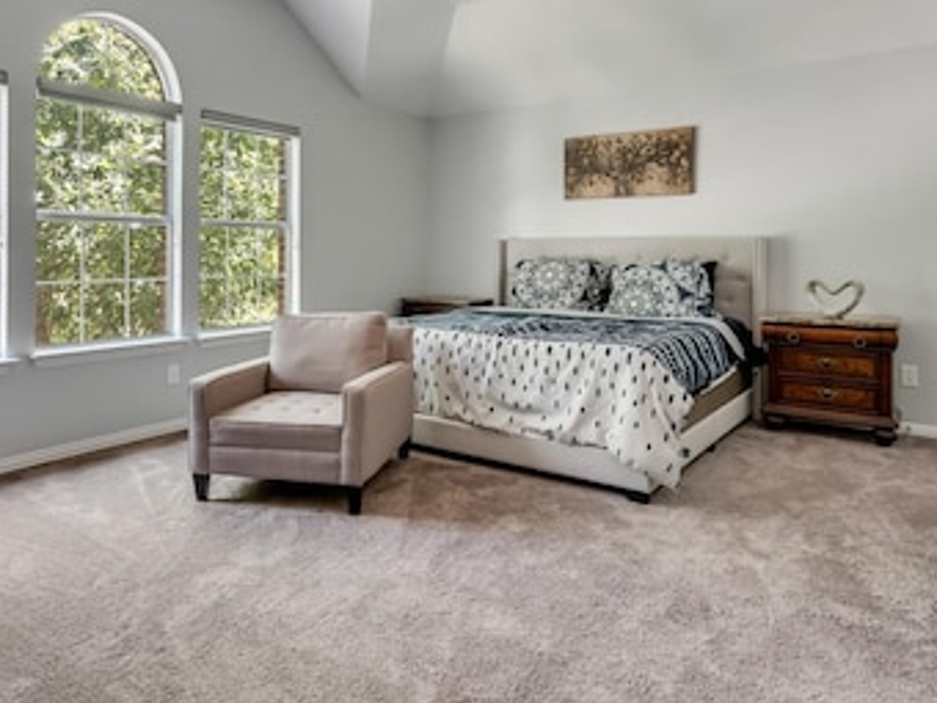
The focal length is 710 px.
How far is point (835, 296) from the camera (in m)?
4.461
